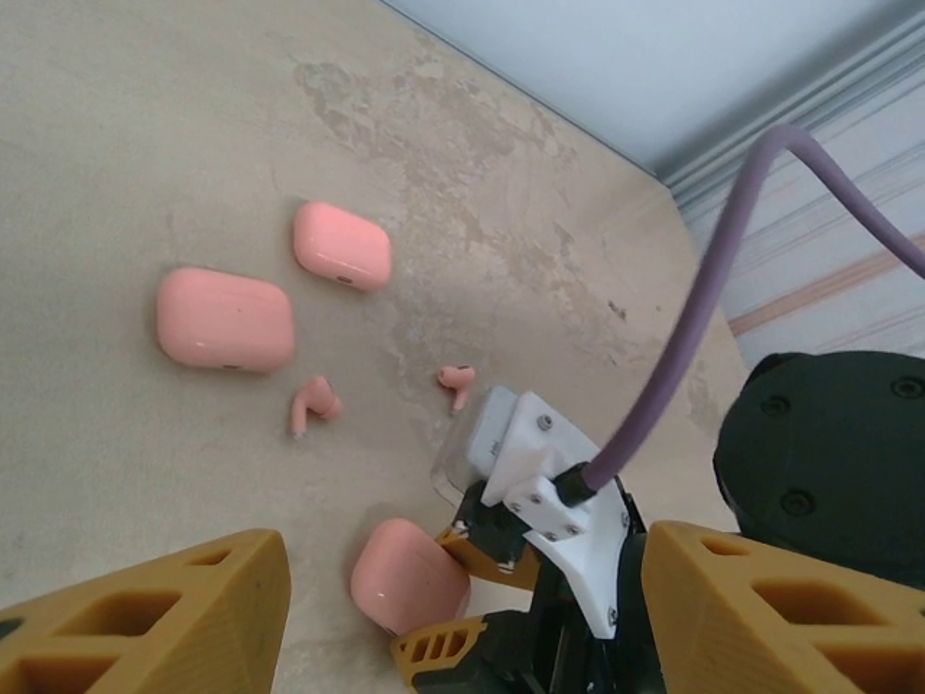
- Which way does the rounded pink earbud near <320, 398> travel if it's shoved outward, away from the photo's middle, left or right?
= left
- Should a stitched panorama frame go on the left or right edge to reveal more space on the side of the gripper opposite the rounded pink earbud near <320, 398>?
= right
